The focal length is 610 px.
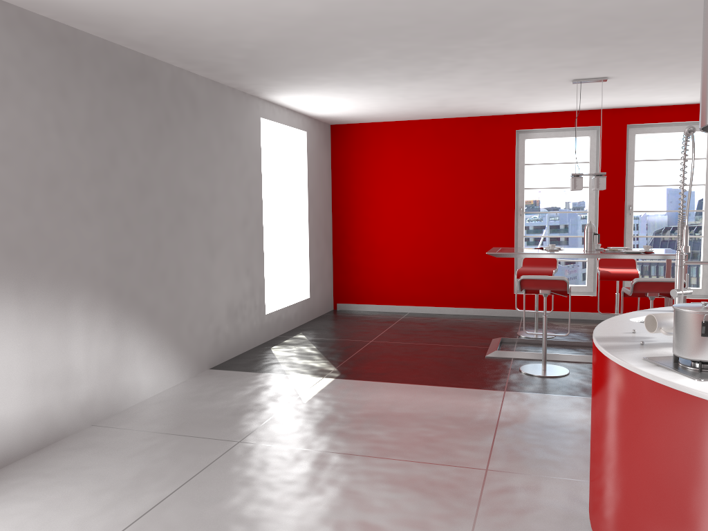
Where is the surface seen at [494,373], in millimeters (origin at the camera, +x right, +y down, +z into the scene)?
(1203, 930, 5269)

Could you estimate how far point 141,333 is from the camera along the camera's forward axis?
4.61m

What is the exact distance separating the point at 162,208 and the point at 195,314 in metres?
1.01

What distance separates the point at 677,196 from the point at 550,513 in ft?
19.1

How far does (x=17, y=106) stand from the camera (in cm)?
351

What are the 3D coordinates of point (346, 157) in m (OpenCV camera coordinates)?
(-0.10, -1.49, 8.50)

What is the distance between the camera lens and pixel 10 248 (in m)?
3.47

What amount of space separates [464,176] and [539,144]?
1.03m

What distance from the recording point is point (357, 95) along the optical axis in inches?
251

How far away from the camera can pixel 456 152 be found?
804 cm

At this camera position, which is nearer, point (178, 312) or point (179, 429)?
point (179, 429)

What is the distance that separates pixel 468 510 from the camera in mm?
2891

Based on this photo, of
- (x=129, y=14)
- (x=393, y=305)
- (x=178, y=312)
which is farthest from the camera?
(x=393, y=305)

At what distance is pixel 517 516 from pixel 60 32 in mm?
3788

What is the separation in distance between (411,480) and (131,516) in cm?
139

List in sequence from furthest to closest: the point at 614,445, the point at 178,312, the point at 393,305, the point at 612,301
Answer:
the point at 393,305 → the point at 612,301 → the point at 178,312 → the point at 614,445

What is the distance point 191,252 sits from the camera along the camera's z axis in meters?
5.25

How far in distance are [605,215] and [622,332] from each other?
540cm

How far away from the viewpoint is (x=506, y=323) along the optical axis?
7561 mm

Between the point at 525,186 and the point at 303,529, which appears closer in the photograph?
the point at 303,529

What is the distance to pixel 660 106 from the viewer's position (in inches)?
287

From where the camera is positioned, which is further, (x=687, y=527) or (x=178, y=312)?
(x=178, y=312)

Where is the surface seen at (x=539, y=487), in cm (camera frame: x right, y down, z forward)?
(94, 113, 311)
